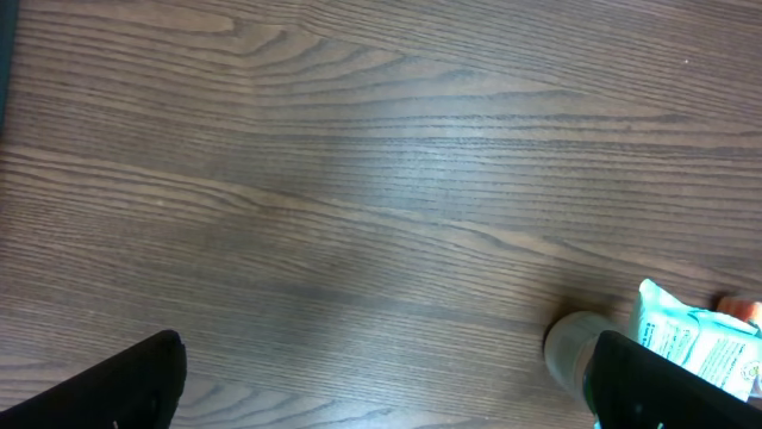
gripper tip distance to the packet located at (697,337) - 21.9 cm
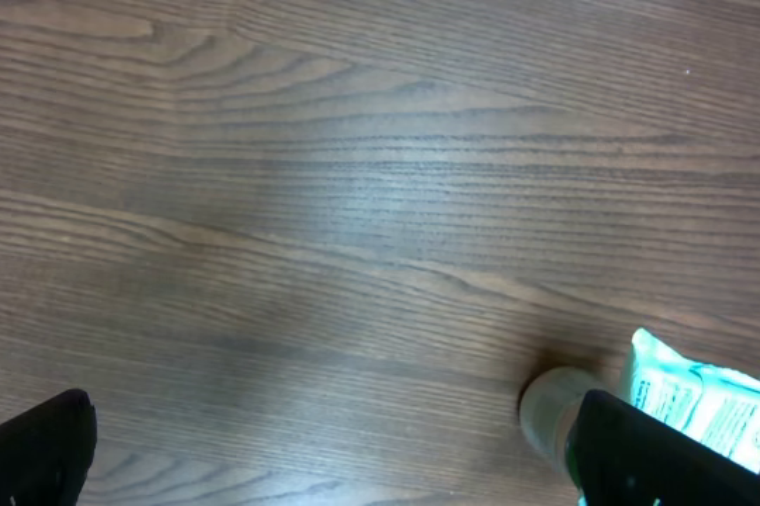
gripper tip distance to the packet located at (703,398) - 22.1 cm
